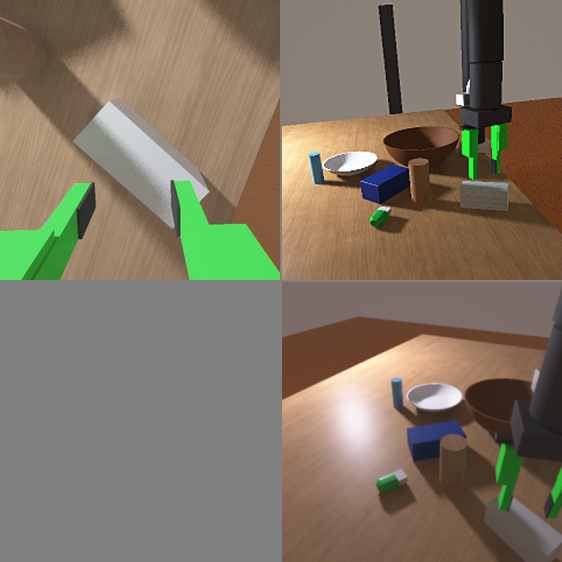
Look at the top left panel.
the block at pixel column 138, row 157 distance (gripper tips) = 28 mm
